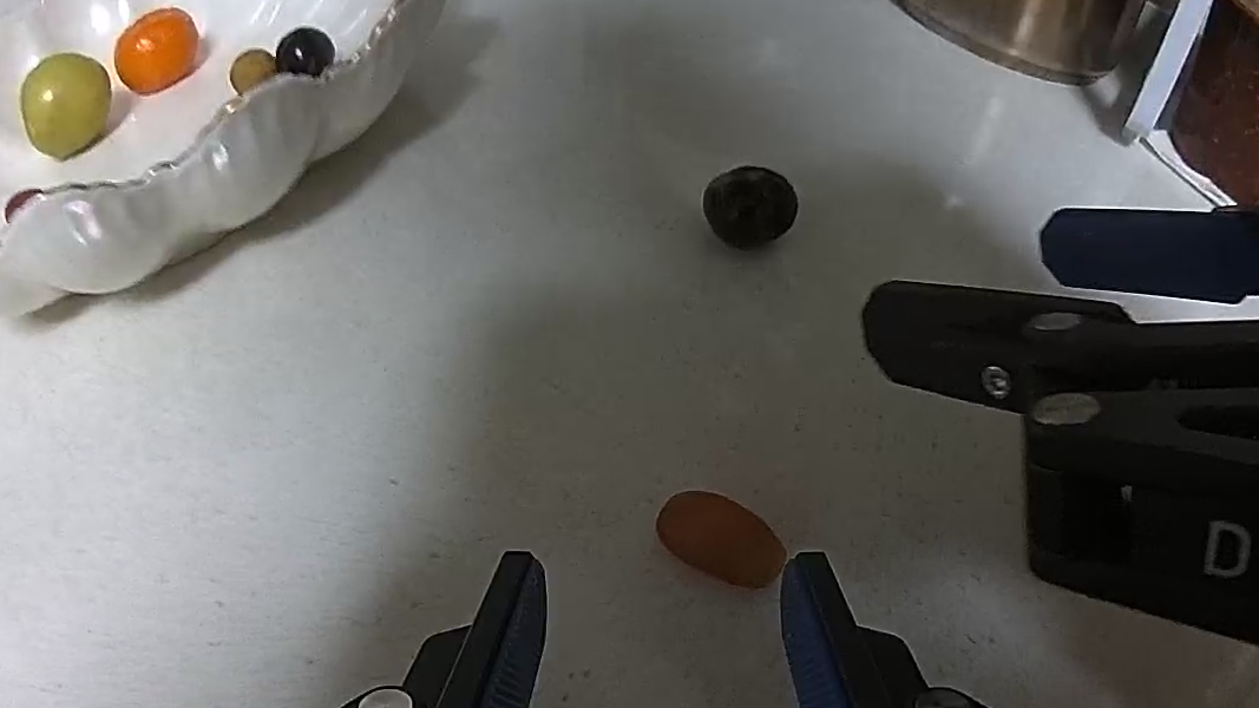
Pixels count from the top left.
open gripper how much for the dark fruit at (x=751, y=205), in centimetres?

3.0 centimetres

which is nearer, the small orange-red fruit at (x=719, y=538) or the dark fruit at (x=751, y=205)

The small orange-red fruit

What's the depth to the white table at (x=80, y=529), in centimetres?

14.9 centimetres

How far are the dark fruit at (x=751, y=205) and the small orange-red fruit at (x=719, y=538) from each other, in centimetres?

10.6 centimetres

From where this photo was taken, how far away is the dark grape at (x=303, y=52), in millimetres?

249 millimetres

